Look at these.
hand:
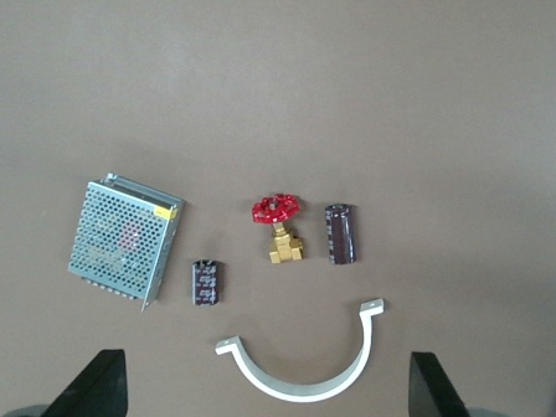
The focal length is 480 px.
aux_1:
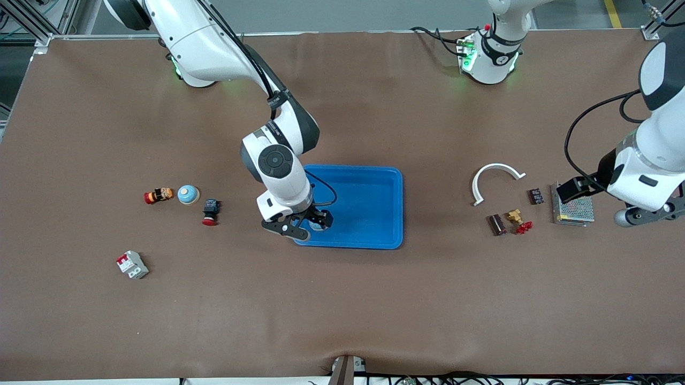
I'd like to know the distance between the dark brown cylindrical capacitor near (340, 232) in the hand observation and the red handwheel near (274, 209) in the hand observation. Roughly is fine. About 74 millimeters.
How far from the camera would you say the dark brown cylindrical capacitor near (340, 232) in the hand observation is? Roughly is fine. About 509 millimeters.
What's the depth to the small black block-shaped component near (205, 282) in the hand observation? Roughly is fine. About 543 millimeters.
